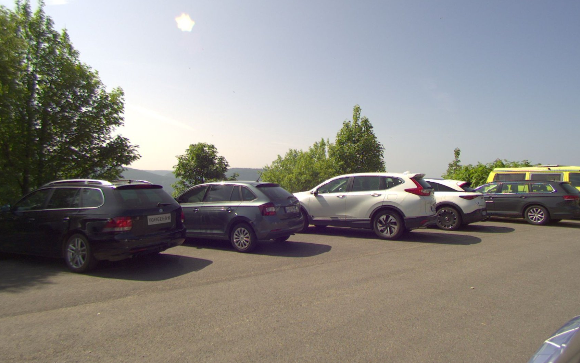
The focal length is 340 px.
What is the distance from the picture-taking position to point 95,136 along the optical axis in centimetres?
1384

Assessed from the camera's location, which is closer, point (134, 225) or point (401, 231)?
point (134, 225)

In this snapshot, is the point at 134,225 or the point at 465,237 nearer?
the point at 134,225

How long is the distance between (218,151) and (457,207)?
15.4m

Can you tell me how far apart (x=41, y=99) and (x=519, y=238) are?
15796 millimetres

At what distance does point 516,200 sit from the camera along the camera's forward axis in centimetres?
1174

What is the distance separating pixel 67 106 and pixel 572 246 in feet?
54.5

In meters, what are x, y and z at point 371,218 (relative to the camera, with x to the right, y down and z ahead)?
(2.05, 0.88, 8.63)

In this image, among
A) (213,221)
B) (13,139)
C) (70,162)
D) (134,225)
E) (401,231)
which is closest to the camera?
(134,225)

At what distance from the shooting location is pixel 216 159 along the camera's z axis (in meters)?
20.6

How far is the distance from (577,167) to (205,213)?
13.8 m

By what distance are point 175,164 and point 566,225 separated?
18093 mm

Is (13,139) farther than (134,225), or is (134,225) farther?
(13,139)

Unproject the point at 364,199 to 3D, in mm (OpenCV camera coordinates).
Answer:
(1926, 442, 8790)

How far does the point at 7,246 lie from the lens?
6294 mm

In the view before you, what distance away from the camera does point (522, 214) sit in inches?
459

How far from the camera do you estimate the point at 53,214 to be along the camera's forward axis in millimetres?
5751

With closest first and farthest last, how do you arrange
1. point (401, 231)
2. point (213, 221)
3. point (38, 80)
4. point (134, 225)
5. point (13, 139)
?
point (134, 225) < point (213, 221) < point (401, 231) < point (13, 139) < point (38, 80)

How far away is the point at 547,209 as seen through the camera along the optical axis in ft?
36.4

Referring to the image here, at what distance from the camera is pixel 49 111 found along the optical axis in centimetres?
1282

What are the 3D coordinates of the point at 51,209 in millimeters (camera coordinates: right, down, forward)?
(-4171, 474, 5884)

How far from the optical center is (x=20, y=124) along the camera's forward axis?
12.4 metres

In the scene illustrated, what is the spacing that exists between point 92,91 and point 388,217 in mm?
12945
